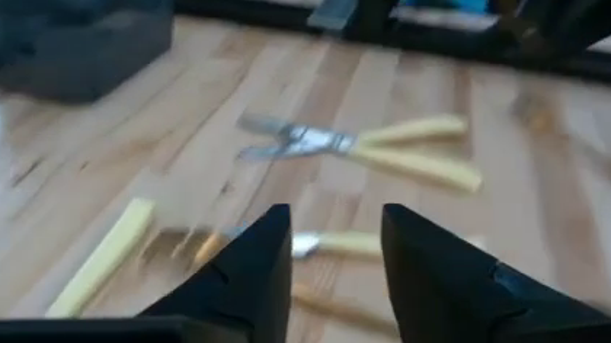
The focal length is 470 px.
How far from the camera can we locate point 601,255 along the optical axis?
0.337 m

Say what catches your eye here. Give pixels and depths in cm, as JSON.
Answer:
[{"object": "pale-handled knife", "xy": [101, 259], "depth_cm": 30.3}]

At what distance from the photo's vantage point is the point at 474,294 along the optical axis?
0.219 ft

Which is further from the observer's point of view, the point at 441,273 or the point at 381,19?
the point at 381,19

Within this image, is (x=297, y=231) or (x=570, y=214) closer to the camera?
(x=297, y=231)

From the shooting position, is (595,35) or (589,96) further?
(589,96)

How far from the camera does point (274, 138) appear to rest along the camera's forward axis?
16.71 inches

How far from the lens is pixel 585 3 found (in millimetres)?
293

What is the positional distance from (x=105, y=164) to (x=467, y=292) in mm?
363

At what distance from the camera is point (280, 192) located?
36.7cm

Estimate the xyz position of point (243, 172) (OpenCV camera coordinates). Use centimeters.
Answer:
(-5.1, 0.0, 38.4)

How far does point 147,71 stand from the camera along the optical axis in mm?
508

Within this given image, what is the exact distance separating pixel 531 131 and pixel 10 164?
0.467m

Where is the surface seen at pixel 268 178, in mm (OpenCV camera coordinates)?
(-30, 5, 379)

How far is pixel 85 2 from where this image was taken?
55.7 centimetres

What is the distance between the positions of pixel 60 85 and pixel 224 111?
0.153 m

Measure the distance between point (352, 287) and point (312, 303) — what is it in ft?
0.096

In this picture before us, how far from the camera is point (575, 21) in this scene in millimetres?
295
